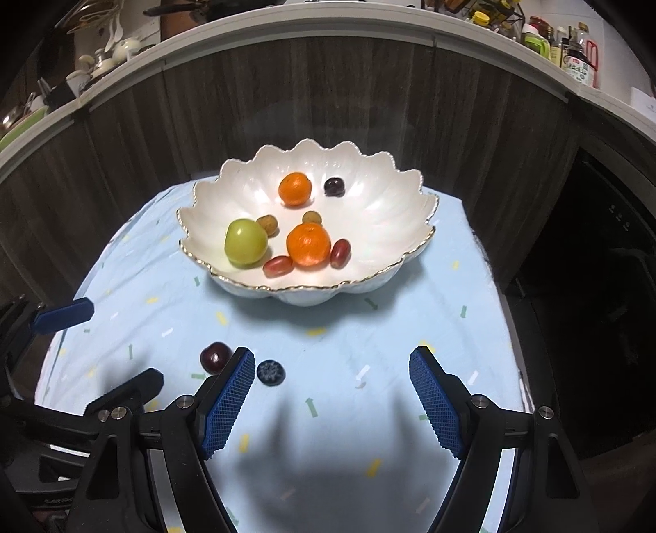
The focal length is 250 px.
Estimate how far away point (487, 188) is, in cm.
50.6
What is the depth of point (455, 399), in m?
0.073
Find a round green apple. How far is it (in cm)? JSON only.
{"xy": [245, 242], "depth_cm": 23.3}
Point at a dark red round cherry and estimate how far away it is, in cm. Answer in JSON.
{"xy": [214, 357], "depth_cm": 18.1}
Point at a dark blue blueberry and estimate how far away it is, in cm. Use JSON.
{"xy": [271, 372], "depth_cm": 18.3}
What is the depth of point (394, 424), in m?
0.164
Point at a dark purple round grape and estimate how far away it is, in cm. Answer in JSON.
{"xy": [334, 187], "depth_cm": 33.4}
